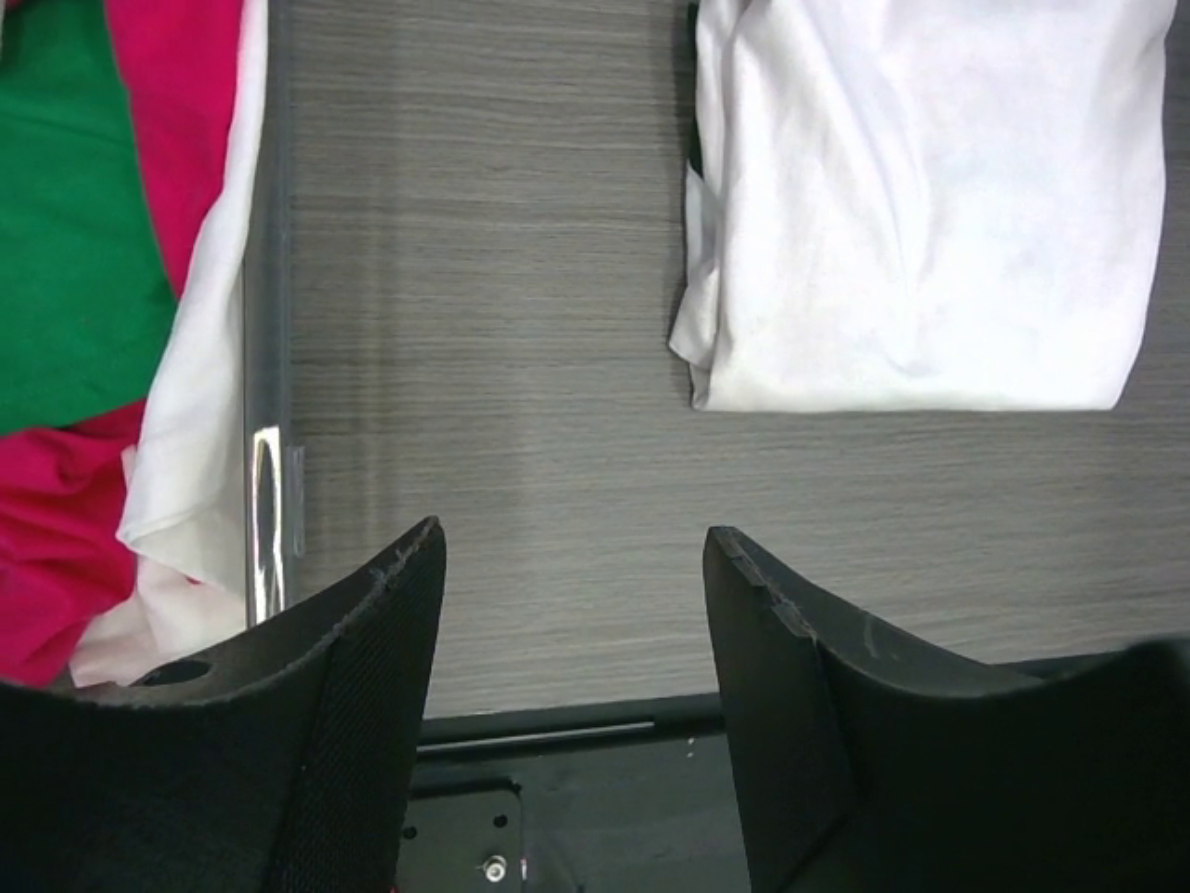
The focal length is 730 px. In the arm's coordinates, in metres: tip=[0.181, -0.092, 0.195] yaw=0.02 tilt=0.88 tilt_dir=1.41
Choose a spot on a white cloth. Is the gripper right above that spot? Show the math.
White cloth: pixel (923, 218)
Going straight down, the gripper lands at: (498, 484)
Error right in the picture ≈ 0.190 m
Error up in the picture ≈ 0.121 m
Picture right, in the arm's axes = (cos(yaw), sin(yaw)) = (cos(0.02), sin(0.02)) = (1.000, 0.020)
Picture up, in the arm's axes = (-sin(yaw), cos(yaw)) = (-0.020, 1.000)
Move = error right * picture right + error up * picture up = 0.190 * (1.000, 0.020) + 0.121 * (-0.020, 1.000) = (0.188, 0.125) m
Target = tip + move = (0.181, -0.092) + (0.188, 0.125) = (0.369, 0.033) m
Length of the move = sqrt(0.188^2 + 0.125^2) = 0.226 m
Lined up (within 0.02 m)? 0.226 >= 0.02, so no
